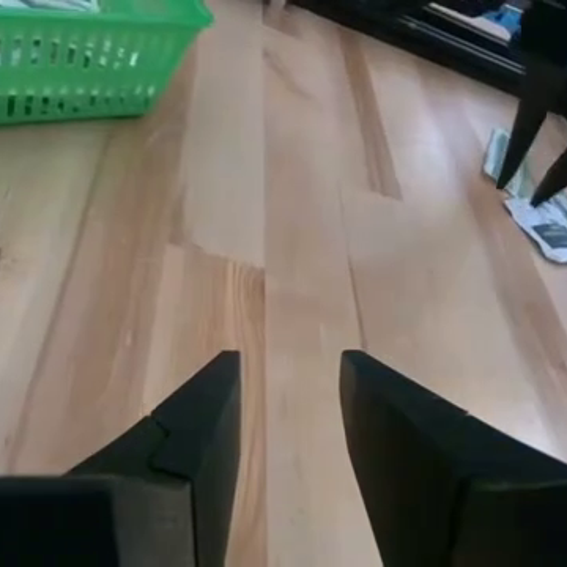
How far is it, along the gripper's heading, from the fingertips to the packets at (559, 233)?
about 23.7 cm
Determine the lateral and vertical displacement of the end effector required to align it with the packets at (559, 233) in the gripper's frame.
19.9 cm right, then 2.6 cm down
